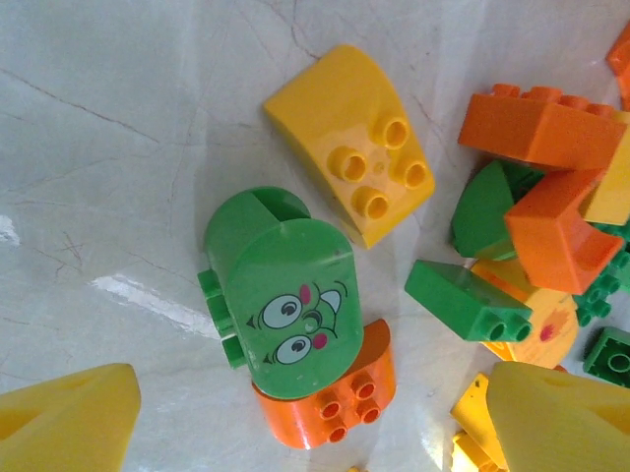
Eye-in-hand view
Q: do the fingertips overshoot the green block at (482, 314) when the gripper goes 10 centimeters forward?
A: yes
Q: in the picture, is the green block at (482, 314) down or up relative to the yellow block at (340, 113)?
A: down
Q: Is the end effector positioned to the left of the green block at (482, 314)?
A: yes
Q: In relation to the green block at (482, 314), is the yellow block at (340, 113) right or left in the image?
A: left
